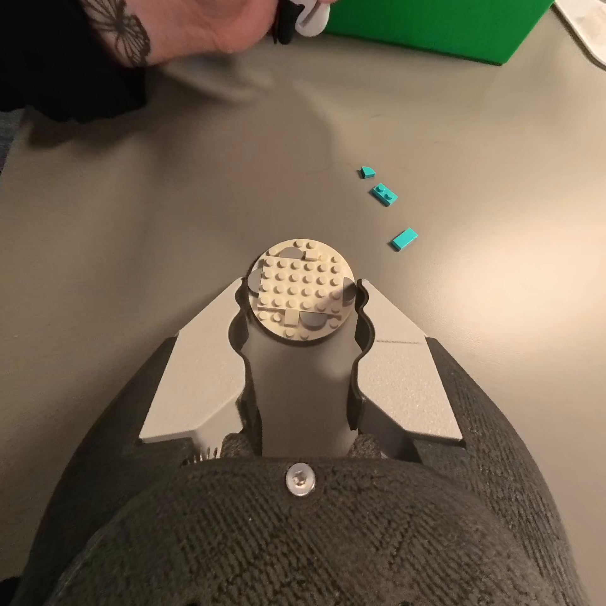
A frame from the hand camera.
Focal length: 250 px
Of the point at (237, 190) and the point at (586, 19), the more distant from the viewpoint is the point at (586, 19).
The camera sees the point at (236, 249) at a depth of 6 in.
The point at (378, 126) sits 8 in from the camera.
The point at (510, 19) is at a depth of 7 in.
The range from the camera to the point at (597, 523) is 5 in.
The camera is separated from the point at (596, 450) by 5 in.
